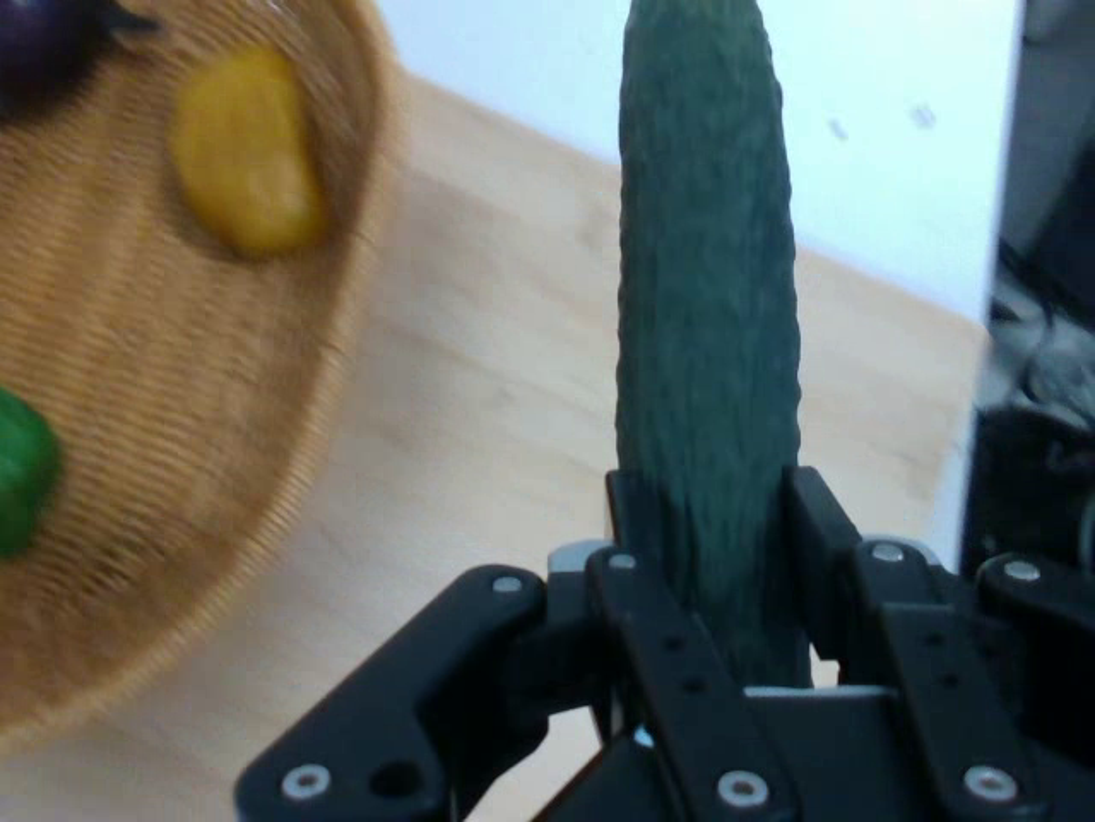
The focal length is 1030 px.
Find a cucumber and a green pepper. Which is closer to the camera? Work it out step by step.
Cucumber: at (712, 341), depth ≈ 19.2 cm
Green pepper: at (23, 473), depth ≈ 36.5 cm
Depths: 19.2 < 36.5
Answer: cucumber
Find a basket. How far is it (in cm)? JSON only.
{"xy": [190, 514], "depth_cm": 41.4}
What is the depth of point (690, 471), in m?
0.19
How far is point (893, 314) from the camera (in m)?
0.48
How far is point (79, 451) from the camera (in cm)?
41.7
